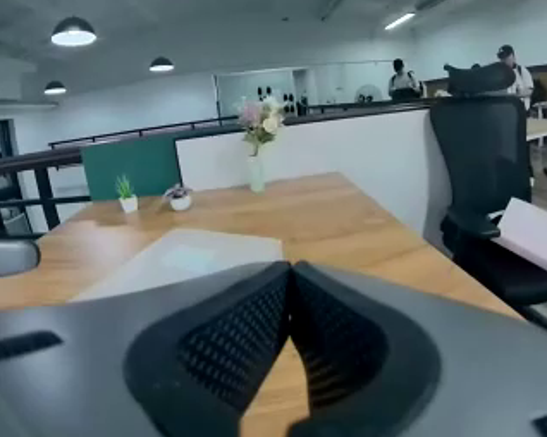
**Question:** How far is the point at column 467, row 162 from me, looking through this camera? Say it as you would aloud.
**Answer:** ninety-two centimetres

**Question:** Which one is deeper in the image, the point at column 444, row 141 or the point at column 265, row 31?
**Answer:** the point at column 265, row 31

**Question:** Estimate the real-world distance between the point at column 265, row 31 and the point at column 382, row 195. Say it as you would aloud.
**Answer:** five hundred twenty-nine centimetres

